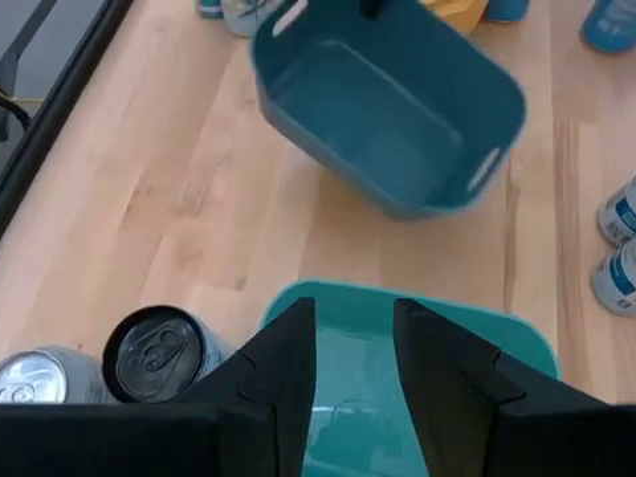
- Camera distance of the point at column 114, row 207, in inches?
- The depth is 17.4 inches.
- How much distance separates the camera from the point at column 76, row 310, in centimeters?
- Its depth is about 39.6 centimeters.
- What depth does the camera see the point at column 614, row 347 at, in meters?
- I'd estimate 0.363 meters.
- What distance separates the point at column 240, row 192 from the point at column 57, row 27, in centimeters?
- Somewhere around 194.5 centimeters.
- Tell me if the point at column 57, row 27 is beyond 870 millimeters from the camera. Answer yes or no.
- Yes
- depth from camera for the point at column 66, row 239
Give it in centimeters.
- About 42.8 centimeters.
